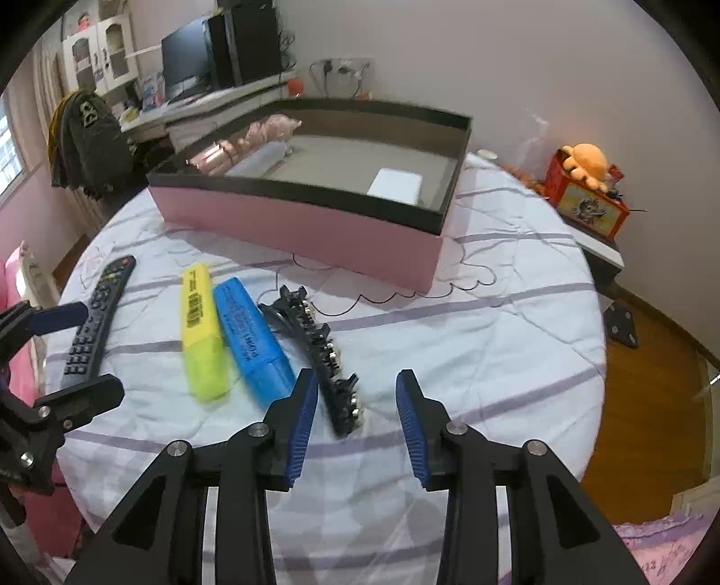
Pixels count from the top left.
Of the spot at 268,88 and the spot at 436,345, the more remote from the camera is the spot at 268,88.
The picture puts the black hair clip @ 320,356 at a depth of 13.6 centimeters.
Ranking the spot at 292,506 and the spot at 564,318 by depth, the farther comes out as the spot at 564,318.
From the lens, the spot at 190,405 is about 13.0 centimeters away.
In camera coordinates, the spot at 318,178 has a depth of 25.5 centimeters.
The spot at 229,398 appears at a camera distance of 13.4 centimeters.
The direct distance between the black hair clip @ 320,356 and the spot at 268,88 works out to 120.1 centimeters.
